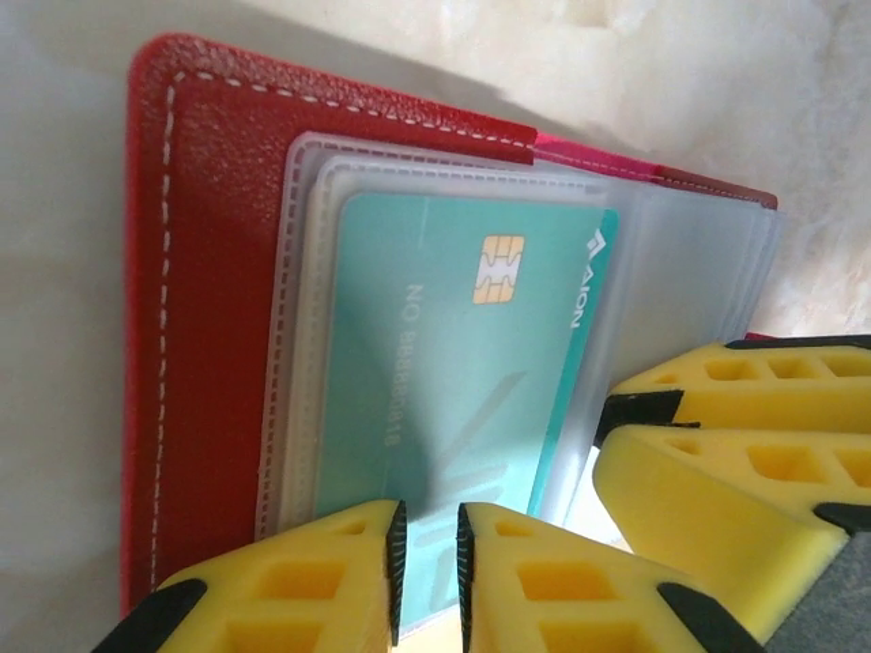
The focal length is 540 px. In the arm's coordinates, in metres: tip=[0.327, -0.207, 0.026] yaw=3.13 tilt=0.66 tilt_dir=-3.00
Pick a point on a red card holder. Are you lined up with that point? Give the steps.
Red card holder: at (215, 112)
Spot straight below the gripper: (417, 513)
Offset right in the picture ≈ -0.027 m
Offset up in the picture ≈ 0.068 m
Picture right, in the arm's axes = (cos(yaw), sin(yaw)) = (cos(3.13), sin(3.13)) = (-1.000, 0.012)
Picture up, in the arm's axes = (-sin(yaw), cos(yaw)) = (-0.012, -1.000)
Move = offset right × picture right + offset up × picture up = -0.027 × (-1.000, 0.012) + 0.068 × (-0.012, -1.000) = (0.026, -0.068) m
Target = tip + move = (0.327, -0.207) + (0.026, -0.068) = (0.353, -0.275) m
Distance to move = √(0.026² + (-0.068)²) = 0.073 m
Lined up (within 0.02 m)? 0.073 ≥ 0.02, so no
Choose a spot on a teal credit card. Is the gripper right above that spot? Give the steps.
Teal credit card: at (467, 298)
Spot straight below the gripper: (417, 513)
Offset right in the picture ≈ 0.008 m
Offset up in the picture ≈ 0.040 m
Picture right, in the arm's axes = (cos(yaw), sin(yaw)) = (cos(3.13), sin(3.13)) = (-1.000, 0.012)
Picture up, in the arm's axes = (-sin(yaw), cos(yaw)) = (-0.012, -1.000)
Move = offset right × picture right + offset up × picture up = 0.008 × (-1.000, 0.012) + 0.040 × (-0.012, -1.000) = (-0.008, -0.040) m
Target = tip + move = (0.327, -0.207) + (-0.008, -0.040) = (0.319, -0.247) m
Distance to move = √((-0.008)² + (-0.040)²) = 0.041 m
Lined up (within 0.02 m)? 0.041 ≥ 0.02, so no
